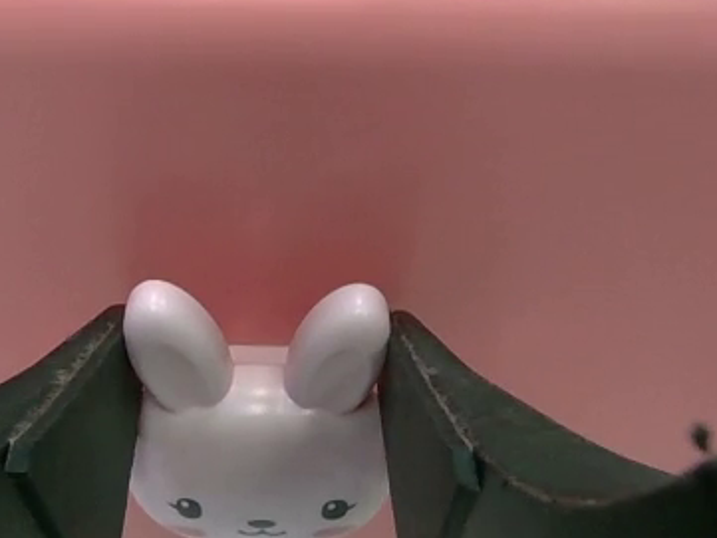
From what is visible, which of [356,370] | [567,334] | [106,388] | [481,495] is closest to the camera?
[481,495]

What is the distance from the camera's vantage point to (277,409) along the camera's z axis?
14.0 cm

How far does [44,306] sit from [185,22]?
6.5 centimetres

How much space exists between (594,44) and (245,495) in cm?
9.9

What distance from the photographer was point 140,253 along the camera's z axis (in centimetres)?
13.9

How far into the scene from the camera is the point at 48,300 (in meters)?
0.145

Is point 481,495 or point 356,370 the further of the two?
point 356,370

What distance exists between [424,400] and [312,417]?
47 millimetres

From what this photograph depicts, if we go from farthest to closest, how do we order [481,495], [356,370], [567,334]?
[567,334] → [356,370] → [481,495]

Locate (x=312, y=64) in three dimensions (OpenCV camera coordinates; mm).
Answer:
(-7, -31, 117)

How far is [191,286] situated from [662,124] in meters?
0.086

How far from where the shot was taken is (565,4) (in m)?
0.116

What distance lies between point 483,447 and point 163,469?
80 millimetres

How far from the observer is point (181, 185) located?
130 millimetres

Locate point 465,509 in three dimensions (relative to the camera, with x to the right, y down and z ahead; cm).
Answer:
(1.0, 2.3, 7.7)

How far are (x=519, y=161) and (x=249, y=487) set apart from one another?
0.076 metres

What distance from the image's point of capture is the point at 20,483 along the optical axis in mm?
79

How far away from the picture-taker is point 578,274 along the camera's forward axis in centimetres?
14.7

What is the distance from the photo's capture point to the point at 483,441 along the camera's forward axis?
0.273 feet

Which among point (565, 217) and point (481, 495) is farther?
point (565, 217)

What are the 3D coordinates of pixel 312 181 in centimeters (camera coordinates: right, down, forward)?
(-0.8, -1.5, 13.1)

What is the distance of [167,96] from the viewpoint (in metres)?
0.119
